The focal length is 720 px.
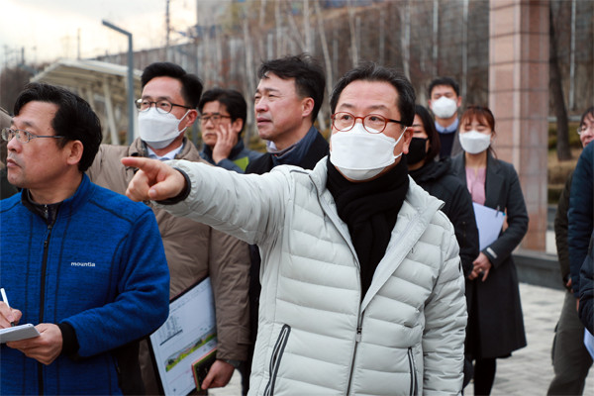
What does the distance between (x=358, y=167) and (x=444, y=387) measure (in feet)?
2.77

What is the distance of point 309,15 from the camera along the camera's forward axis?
35.4m

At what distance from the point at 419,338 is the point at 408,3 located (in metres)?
29.0

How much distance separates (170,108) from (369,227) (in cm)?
181

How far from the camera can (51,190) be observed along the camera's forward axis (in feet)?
8.79

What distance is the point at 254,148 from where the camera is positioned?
4031 centimetres

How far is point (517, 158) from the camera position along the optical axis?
37.2ft

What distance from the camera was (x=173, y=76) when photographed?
3951 millimetres

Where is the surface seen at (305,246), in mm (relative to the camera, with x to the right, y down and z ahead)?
(28, 158, 2352)

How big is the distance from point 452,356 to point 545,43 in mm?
9778

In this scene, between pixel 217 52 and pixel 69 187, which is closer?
pixel 69 187

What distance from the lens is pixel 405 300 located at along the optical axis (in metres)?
2.41

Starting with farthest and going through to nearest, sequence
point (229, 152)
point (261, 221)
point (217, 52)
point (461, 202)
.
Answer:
1. point (217, 52)
2. point (229, 152)
3. point (461, 202)
4. point (261, 221)

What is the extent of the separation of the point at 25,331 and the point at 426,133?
2.75 metres

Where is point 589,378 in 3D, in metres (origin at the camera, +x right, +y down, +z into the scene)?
(2.49, 1.54, 6.09)

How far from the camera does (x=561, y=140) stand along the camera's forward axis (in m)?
17.6

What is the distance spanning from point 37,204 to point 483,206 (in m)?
3.31

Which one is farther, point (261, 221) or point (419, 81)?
point (419, 81)

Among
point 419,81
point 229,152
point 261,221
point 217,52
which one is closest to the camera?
point 261,221

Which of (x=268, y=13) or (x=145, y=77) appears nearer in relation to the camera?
(x=145, y=77)

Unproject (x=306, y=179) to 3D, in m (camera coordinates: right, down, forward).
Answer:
(0.03, -0.06, 2.48)

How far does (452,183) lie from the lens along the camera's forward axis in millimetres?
4277

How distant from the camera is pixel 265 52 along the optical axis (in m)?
40.2
